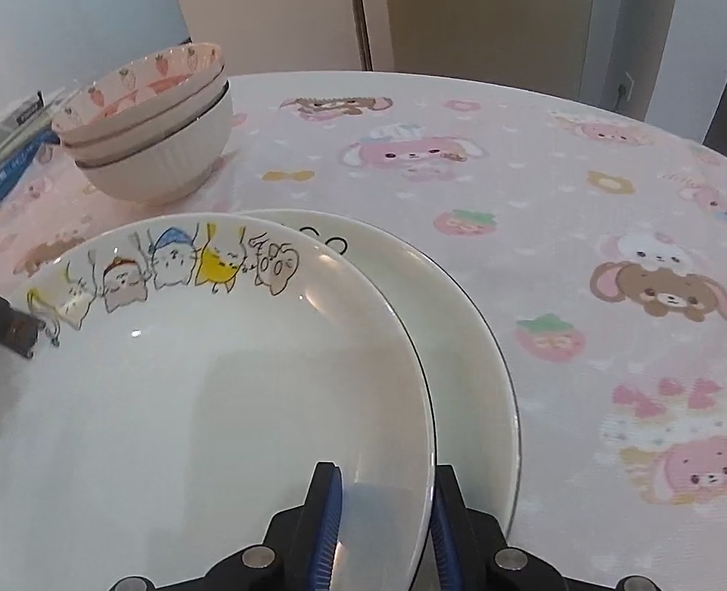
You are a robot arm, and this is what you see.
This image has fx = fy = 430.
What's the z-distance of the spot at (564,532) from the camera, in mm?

about 126 millimeters

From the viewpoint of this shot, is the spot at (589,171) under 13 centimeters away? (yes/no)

no

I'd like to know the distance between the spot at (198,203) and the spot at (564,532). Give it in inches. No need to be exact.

about 11 inches

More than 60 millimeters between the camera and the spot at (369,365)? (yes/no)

yes

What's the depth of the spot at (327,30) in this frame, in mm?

about 1408 millimeters

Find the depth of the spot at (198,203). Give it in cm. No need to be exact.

about 27 centimeters

